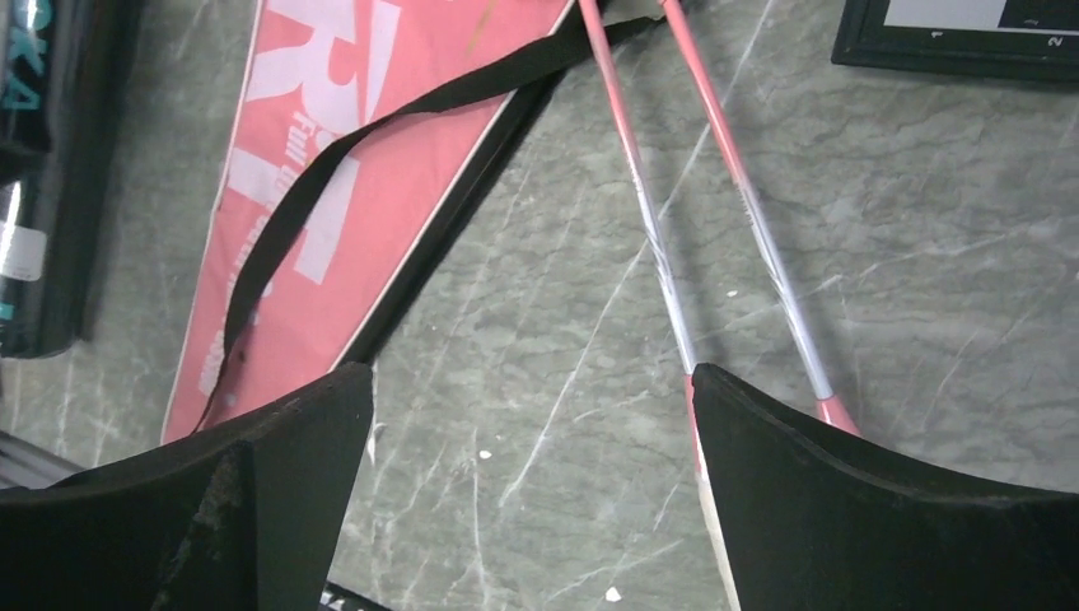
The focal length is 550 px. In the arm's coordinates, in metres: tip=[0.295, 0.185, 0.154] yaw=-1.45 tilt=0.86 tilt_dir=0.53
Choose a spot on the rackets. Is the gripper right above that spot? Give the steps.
Rackets: pixel (655, 236)
Going straight down, the gripper lands at: (660, 313)
Gap right in the picture ≈ 0.004 m
Gap up in the picture ≈ 0.038 m
Picture right, in the arm's axes = (cos(yaw), sin(yaw)) = (cos(-1.45), sin(-1.45)) = (0.121, -0.993)
Picture up, in the arm's axes = (-sin(yaw), cos(yaw)) = (0.993, 0.121)
Move = gap right · picture right + gap up · picture up = 0.004 · (0.121, -0.993) + 0.038 · (0.993, 0.121) = (0.038, 0.001) m
Goal = tip + move = (0.295, 0.185) + (0.038, 0.001) = (0.333, 0.186) m
Length of the move = √(0.038² + 0.001²) = 0.038 m
Lined up (within 0.02 m)? 0.038 ≥ 0.02, so no
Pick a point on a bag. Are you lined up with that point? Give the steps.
Bag: pixel (350, 159)
Going straight down, the gripper lands at: (660, 313)
Gap right in the picture ≈ -0.185 m
Gap up in the picture ≈ 0.086 m
Picture right, in the arm's axes = (cos(yaw), sin(yaw)) = (cos(-1.45), sin(-1.45)) = (0.121, -0.993)
Picture up, in the arm's axes = (-sin(yaw), cos(yaw)) = (0.993, 0.121)
Move = gap right · picture right + gap up · picture up = -0.185 · (0.121, -0.993) + 0.086 · (0.993, 0.121) = (0.063, 0.194) m
Goal = tip + move = (0.295, 0.185) + (0.063, 0.194) = (0.358, 0.379) m
Length of the move = √(0.063² + 0.194²) = 0.204 m
Lined up (within 0.02 m)? 0.204 ≥ 0.02, so no
